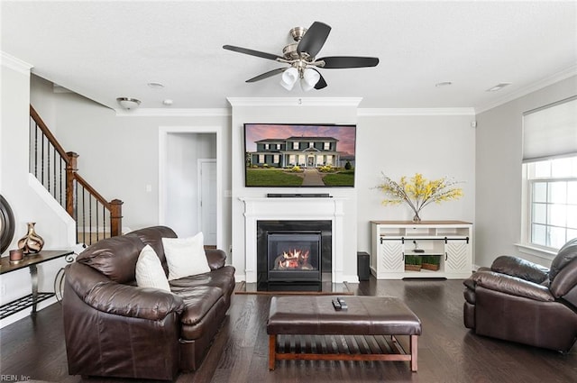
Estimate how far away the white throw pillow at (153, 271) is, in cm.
251.6
